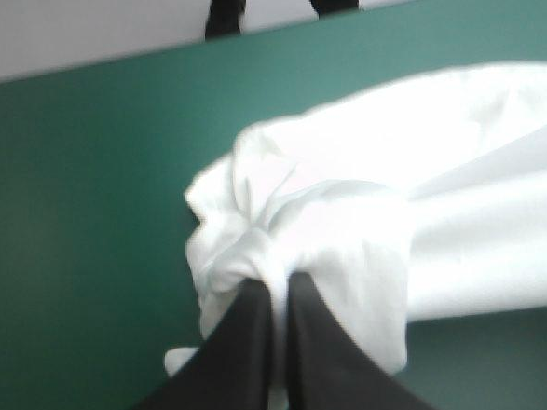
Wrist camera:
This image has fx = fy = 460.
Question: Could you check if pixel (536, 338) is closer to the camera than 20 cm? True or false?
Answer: False

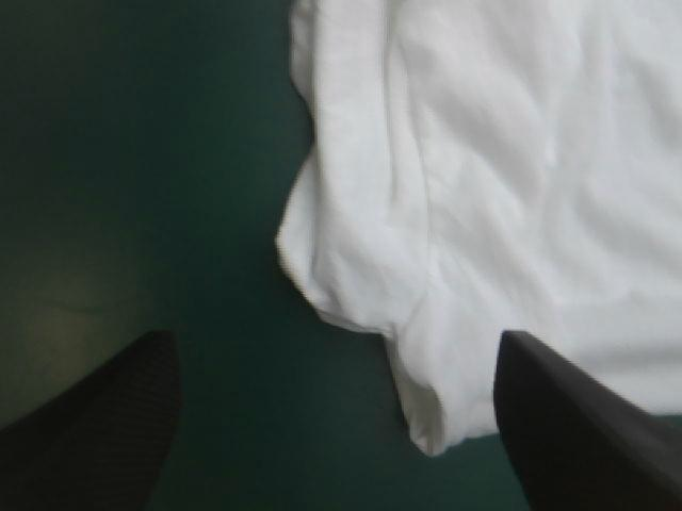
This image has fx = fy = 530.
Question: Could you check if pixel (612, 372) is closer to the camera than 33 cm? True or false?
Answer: True

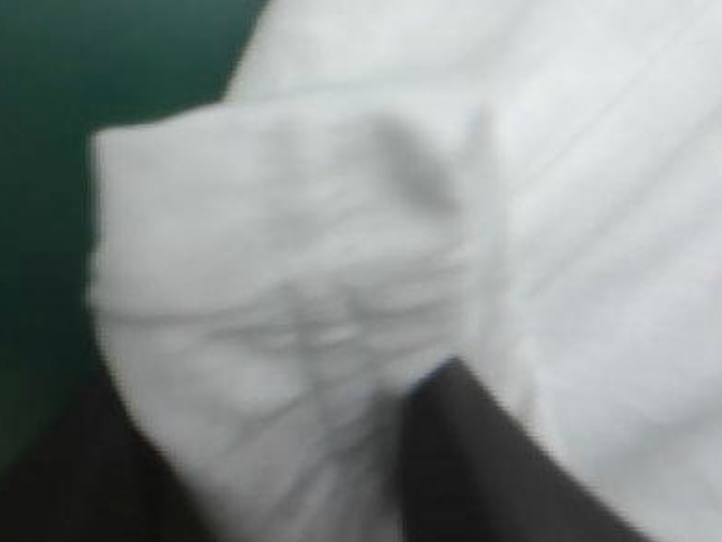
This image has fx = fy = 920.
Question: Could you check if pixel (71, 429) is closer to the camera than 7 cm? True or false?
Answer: False

